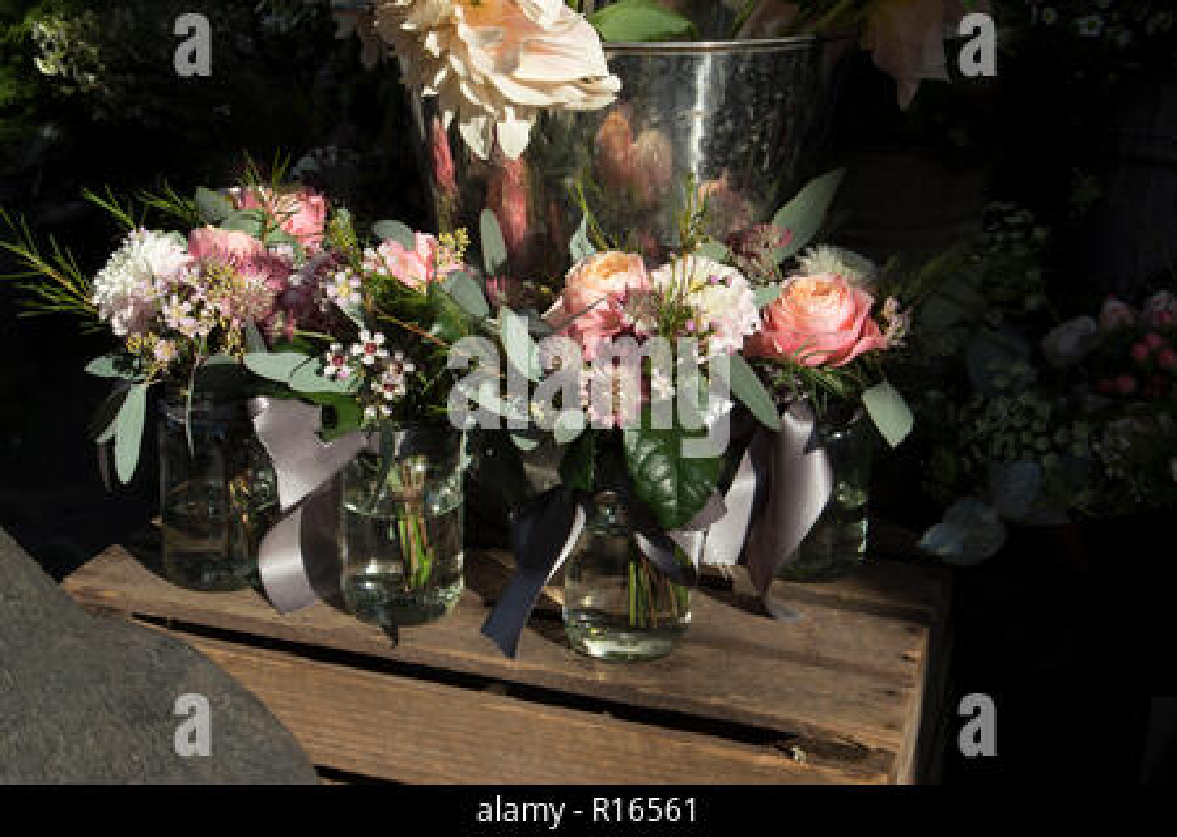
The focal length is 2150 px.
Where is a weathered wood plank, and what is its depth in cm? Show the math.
Location: (694, 681)
Opposite edges: (66, 587), (914, 681)
Span in the image = √((914 − 66)² + (681 − 587)²) = 853 px
Real span ≈ 49.8 cm
Depth = focal length × real span / span in the image = 2150 × 49.8 / 853 = 125.5 cm
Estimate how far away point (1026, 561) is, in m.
1.463
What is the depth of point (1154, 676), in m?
1.410
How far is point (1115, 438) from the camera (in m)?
1.356
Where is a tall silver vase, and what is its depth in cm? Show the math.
Location: (649, 147)
Opposite edges: (435, 210), (833, 95)
Span in the image = √((833 − 435)² + (210 − 95)²) = 414 px
Real span ≈ 25.3 cm
Depth = focal length × real span / span in the image = 2150 × 25.3 / 414 = 131.4 cm
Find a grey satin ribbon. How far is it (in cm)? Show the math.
Location: (558, 542)
Opposite edges: (482, 626), (723, 508)
Span in the image = √((723 − 482)² + (626 − 508)²) = 268 px
Real span ≈ 15.5 cm
Depth = focal length × real span / span in the image = 2150 × 15.5 / 268 = 124.3 cm
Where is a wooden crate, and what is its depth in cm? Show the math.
Location: (566, 697)
Opposite edges: (71, 595), (935, 697)
Span in the image = √((935 − 71)² + (697 − 595)²) = 870 px
Real span ≈ 50.9 cm
Depth = focal length × real span / span in the image = 2150 × 50.9 / 870 = 125.8 cm
